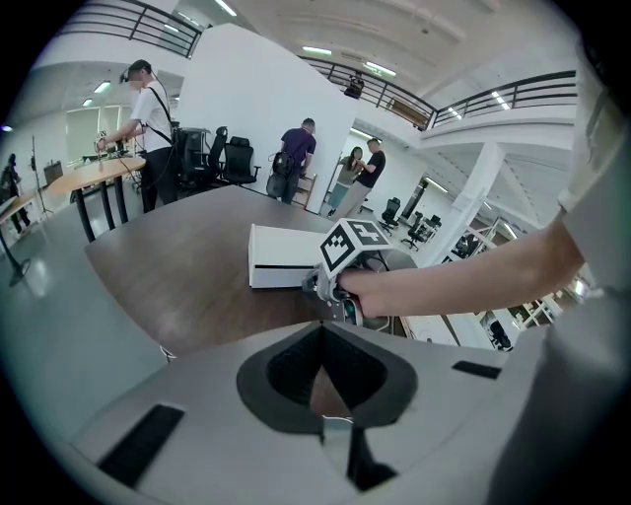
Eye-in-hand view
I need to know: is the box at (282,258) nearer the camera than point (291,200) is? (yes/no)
yes
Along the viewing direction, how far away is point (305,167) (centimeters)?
204.4 centimeters
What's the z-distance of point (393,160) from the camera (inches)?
149.7 inches
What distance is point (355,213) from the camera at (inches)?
114.6 inches
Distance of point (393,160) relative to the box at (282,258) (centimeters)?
502.1 centimeters
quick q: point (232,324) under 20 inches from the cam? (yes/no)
yes
